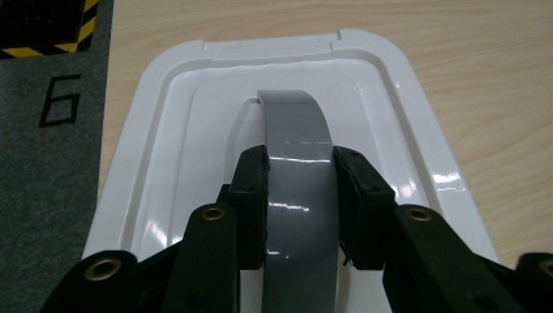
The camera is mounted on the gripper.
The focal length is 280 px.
> distance from camera to the spot at x=288, y=198 in centimeters? Reply in plain English.
That's 9.2 cm.
> The spot at x=487, y=34 — depth in centimeters? Reply in plain English.
Somewhere near 25.1 cm.
> Between the spot at x=58, y=189 and the spot at x=39, y=16, what's closest to the camera? Reply in plain English.
The spot at x=58, y=189, I think.
> Looking at this photo, is the spot at x=47, y=120 or the spot at x=333, y=277 farther from where the picture was taken? Reply in plain English.
The spot at x=47, y=120 lies farther out.
> What's the distance to the spot at x=235, y=107 from the camera position in centimeters? Reply in plain English.
It's about 20.4 cm away.
